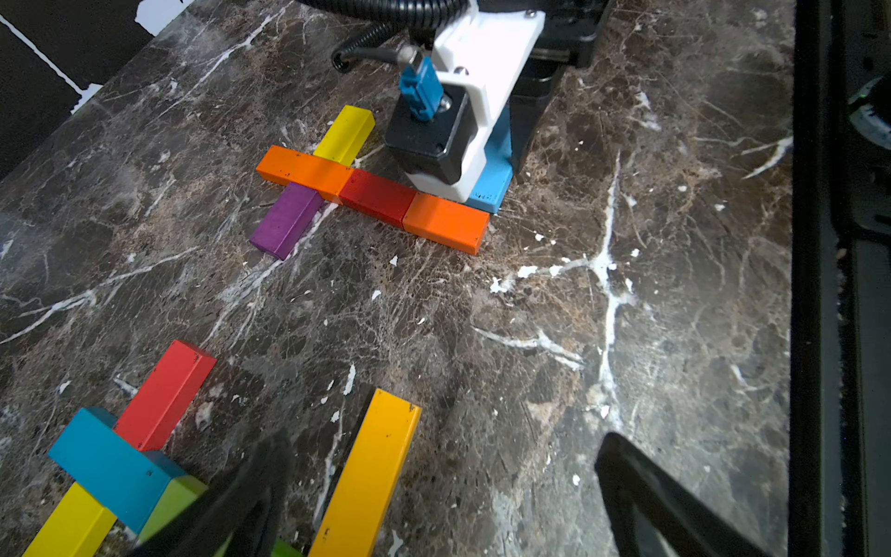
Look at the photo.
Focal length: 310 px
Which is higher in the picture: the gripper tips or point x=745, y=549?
The gripper tips are higher in the picture.
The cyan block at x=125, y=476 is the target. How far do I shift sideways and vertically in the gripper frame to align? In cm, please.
Shift 18.9cm to the left and 10.2cm down.
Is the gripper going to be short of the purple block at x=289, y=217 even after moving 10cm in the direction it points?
yes
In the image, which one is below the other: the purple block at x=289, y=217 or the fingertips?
The fingertips appear below the purple block at x=289, y=217 in the image.
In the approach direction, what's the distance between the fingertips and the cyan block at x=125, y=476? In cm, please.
About 5.3cm.
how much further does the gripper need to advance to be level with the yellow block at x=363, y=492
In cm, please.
Close to 3.9cm.
